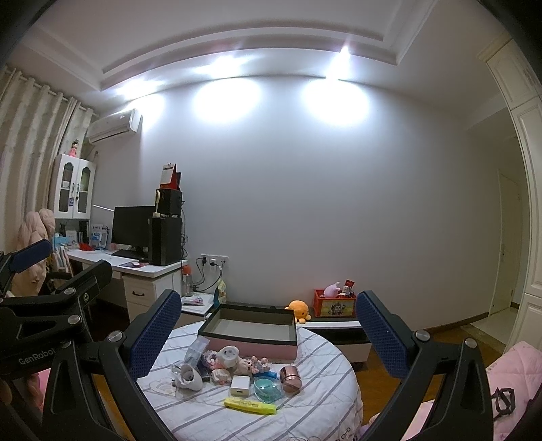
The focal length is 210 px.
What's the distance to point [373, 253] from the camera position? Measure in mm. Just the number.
1605

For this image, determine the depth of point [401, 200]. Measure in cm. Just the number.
157.3

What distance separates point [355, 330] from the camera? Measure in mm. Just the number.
1263

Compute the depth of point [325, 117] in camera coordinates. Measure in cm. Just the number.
161.0

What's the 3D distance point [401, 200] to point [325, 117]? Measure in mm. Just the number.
1002

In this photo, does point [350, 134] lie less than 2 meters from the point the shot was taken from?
yes

